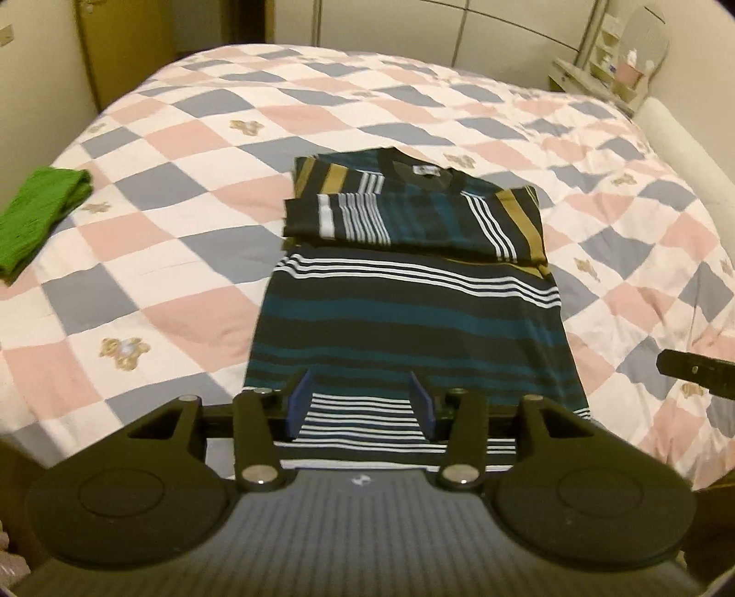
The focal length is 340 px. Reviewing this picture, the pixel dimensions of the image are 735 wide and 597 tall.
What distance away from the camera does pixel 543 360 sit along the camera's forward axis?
0.41 meters

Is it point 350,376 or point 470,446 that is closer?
point 470,446

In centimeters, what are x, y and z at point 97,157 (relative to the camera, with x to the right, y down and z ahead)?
(-61.8, -31.9, 55.6)

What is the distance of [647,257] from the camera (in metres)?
0.54

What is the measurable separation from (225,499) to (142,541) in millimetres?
19

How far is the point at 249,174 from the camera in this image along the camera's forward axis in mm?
578

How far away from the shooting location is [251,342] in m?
0.39

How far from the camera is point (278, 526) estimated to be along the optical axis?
1.82 inches

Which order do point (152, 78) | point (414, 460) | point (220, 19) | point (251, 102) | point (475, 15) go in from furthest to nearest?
point (220, 19) > point (475, 15) > point (152, 78) > point (251, 102) > point (414, 460)

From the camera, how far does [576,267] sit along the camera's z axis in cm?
53.3

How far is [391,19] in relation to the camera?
146.3cm

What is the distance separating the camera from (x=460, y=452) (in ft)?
0.22

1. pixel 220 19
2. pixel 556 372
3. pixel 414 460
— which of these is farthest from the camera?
pixel 220 19

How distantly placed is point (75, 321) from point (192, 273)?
0.20 m

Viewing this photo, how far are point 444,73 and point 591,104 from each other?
1.812 feet

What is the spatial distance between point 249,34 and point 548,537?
3.47m

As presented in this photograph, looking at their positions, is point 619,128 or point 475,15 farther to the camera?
point 475,15

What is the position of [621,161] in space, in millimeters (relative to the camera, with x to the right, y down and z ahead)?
(697, -366, 681)

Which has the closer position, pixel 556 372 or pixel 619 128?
pixel 556 372

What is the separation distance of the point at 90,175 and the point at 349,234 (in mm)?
553

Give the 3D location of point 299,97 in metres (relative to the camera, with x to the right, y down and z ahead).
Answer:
(-0.166, -0.503, 0.750)

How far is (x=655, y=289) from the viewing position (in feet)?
1.66

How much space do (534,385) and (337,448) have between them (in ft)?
0.85
